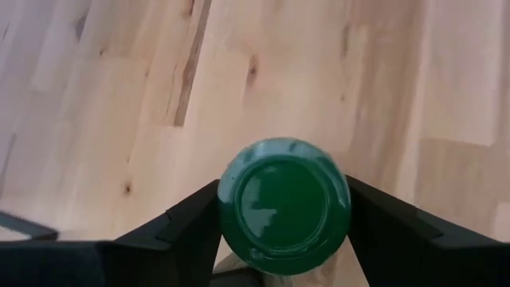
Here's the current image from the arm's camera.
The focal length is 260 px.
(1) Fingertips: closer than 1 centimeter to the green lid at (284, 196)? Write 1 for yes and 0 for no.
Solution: 0
